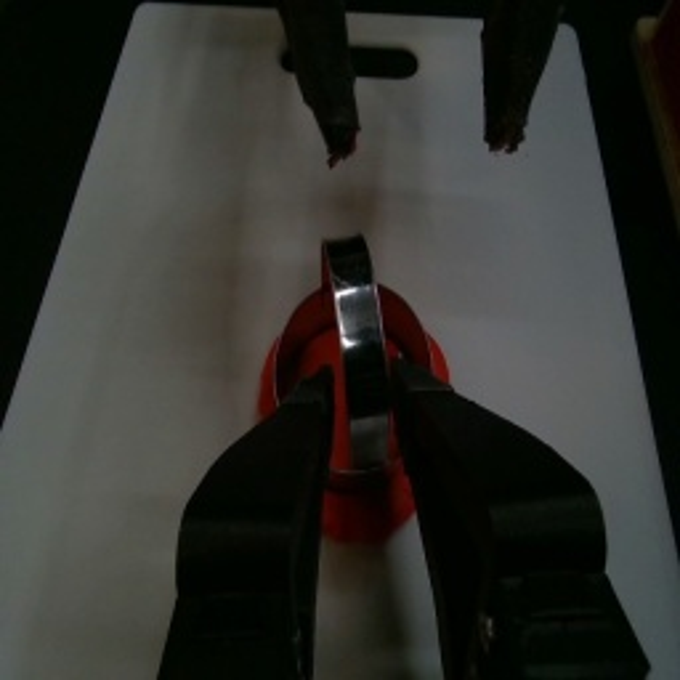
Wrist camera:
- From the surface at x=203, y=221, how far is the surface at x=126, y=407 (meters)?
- Roughly 0.078 meters.
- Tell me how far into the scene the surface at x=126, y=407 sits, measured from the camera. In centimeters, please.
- Roughly 17.9 centimeters.
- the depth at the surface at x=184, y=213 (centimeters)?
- Roughly 21.3 centimeters.
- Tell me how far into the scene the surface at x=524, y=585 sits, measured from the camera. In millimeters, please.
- Roughly 70 millimeters.
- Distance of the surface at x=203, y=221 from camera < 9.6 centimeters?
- No.
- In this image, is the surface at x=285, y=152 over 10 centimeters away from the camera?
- Yes.
